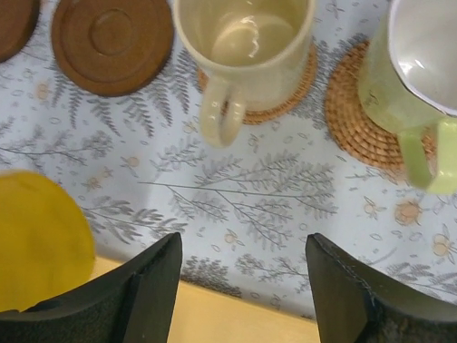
Sideways, where's the yellow cup at (23, 249) compared to the fingertips? 10.1 centimetres left.
From the wrist camera view, how far is the dark brown disc at (111, 33) from the fingertips? About 25.1 centimetres.
How far is the glossy yellow ceramic mug at (243, 26) from the end effector fingertips? About 20.6 centimetres.
